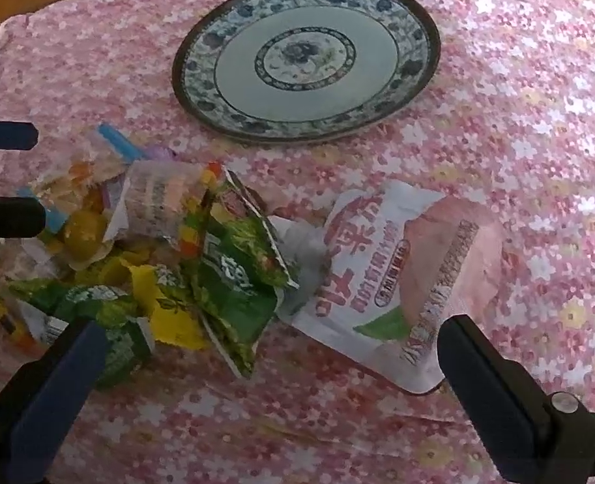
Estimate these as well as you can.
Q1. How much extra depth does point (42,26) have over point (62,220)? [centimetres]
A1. 17.9

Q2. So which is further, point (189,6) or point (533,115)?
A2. point (189,6)

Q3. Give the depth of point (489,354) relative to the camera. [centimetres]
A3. 8.7

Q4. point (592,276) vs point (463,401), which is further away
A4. point (592,276)

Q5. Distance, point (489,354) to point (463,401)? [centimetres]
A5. 1.5

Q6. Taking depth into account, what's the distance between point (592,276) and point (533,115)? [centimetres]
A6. 10.1

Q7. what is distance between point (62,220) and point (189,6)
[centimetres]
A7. 22.6

